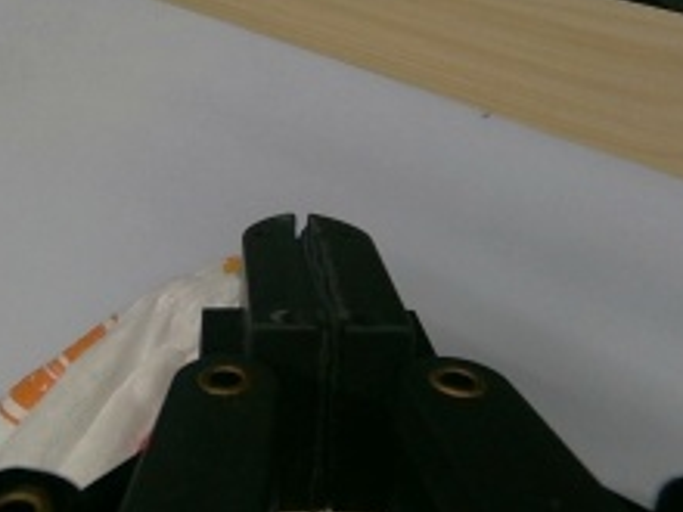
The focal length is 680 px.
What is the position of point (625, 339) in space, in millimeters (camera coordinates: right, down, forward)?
(72, 21, 189)

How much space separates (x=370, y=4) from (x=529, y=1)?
0.066 metres

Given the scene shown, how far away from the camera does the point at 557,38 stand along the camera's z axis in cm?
28.3

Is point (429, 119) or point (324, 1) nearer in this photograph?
point (429, 119)

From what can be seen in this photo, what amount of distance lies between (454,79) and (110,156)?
0.138 metres

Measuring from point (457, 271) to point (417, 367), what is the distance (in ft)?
0.414

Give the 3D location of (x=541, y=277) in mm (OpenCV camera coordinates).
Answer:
(55, 6, 200)

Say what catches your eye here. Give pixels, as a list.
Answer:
- cloth [88,392]

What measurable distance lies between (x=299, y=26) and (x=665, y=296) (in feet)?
0.608

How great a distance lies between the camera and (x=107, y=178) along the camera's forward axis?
23.1 centimetres

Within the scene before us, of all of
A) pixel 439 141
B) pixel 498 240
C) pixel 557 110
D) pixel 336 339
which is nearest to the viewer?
pixel 336 339

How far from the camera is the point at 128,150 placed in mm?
237

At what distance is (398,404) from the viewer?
0.252ft

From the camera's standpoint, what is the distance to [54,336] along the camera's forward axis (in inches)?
7.78

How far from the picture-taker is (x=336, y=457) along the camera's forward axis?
3.28 inches

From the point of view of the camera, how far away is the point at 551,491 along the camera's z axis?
6.2 centimetres

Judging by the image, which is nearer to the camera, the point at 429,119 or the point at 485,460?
the point at 485,460

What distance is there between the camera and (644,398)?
18.1 centimetres
